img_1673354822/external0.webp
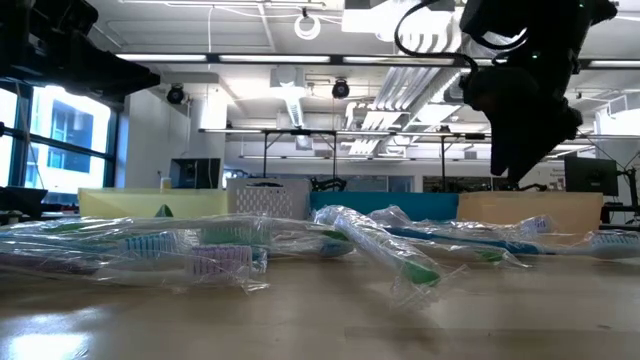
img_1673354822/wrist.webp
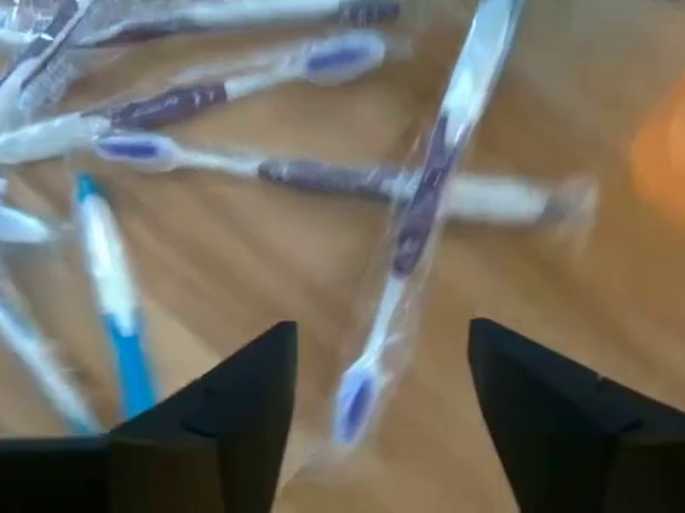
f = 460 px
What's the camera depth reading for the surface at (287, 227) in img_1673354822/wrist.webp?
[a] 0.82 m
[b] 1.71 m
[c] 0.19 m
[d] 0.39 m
[c]
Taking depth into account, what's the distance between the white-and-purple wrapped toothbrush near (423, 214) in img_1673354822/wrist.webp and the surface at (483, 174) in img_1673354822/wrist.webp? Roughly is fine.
0.03 m
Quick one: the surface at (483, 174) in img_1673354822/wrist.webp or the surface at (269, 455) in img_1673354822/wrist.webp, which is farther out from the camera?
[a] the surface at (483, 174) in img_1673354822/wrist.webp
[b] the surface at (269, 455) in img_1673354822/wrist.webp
[a]
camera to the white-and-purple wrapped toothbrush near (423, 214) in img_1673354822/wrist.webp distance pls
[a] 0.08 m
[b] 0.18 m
[b]
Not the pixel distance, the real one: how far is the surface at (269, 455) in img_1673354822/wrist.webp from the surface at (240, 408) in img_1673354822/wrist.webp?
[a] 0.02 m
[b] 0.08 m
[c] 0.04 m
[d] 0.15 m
[a]
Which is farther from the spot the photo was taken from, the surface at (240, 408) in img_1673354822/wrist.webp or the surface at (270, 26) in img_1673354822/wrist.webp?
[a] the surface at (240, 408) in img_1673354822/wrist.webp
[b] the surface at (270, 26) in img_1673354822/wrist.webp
[b]
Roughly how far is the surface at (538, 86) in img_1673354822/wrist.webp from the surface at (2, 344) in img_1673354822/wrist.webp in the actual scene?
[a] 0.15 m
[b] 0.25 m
[b]
